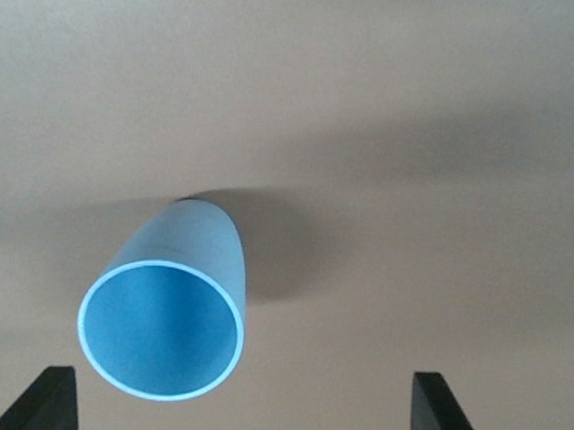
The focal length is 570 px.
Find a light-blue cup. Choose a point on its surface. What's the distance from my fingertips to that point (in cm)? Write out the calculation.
Where the fingertips would meet: pixel (244, 403), depth: about 16.4 cm
Light-blue cup: pixel (160, 322), depth: about 32.8 cm
Forward = object depth - fingertip depth = 32.8 - 16.4 = 16.4 cm
Right of the fingertips: about -5.9 cm
Down from the fingertips: about 1.5 cm
Distance = sqrt(forward^2 + right^2 + down^2) = sqrt(16.4^2 + (-5.9)^2 + 1.5^2) = 17.5 cm
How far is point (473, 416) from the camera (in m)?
0.412
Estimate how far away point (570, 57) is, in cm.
31.9
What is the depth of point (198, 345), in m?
0.313
